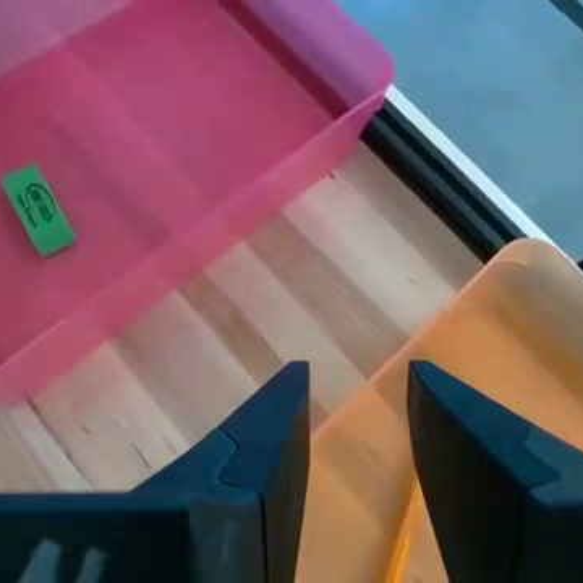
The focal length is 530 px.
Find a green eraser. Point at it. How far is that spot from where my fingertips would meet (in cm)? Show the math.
Where the fingertips would meet: pixel (367, 383), depth ≈ 10.9 cm
Green eraser: pixel (39, 212), depth ≈ 27.3 cm
Forward = object depth − fingertip depth = 27.3 − 10.9 = 16.4 cm
Right of the fingertips ≈ -15.5 cm
Down from the fingertips ≈ -6.1 cm
Total distance = √(forward² + right² + down²) = √(16.4² + (-15.5)² + (-6.1)²) = 23.4 cm
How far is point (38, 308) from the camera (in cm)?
26.7
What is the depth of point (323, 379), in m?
0.273
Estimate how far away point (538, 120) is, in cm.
144.1
